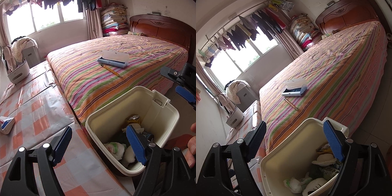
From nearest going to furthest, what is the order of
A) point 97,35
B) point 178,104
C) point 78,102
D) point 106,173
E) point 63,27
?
point 106,173, point 78,102, point 178,104, point 63,27, point 97,35

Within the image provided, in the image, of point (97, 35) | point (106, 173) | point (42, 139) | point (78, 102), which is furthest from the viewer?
point (97, 35)

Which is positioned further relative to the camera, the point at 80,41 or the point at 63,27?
the point at 80,41

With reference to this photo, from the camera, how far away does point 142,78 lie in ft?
1.213

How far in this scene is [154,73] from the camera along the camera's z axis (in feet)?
1.384

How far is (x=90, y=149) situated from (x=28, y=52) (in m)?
2.154

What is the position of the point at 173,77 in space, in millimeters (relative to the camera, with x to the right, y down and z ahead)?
(112, -32, 102)

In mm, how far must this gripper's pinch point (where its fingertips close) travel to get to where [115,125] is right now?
173

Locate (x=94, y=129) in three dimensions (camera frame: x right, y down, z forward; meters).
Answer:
(-0.009, 0.085, 0.236)

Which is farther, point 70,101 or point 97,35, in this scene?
point 97,35

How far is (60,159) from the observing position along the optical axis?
0.069 meters

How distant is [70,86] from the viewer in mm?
368

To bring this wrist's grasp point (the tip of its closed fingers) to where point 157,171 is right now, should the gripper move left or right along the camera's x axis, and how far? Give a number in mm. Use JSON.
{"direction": "right", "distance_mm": 39}

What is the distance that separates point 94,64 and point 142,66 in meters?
0.234

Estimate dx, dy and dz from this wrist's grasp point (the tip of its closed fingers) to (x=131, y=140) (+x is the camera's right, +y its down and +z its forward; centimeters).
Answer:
(3.7, 0.8, -3.4)

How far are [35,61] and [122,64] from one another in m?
2.008

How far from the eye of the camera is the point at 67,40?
7.028ft

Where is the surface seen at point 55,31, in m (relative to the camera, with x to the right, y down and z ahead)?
(-1.153, -1.797, 1.827)

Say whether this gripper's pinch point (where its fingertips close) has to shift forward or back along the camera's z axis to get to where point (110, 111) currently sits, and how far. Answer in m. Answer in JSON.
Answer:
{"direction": "forward", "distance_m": 0.115}

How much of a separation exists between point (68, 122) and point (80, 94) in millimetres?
121

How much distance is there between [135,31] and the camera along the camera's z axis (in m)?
1.691

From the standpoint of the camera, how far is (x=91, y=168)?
0.136 m

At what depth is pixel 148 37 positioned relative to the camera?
140.8 centimetres

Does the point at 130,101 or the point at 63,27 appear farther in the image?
the point at 63,27

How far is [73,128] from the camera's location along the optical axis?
209 mm

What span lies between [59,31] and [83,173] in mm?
2830

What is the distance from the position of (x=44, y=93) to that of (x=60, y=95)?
97mm
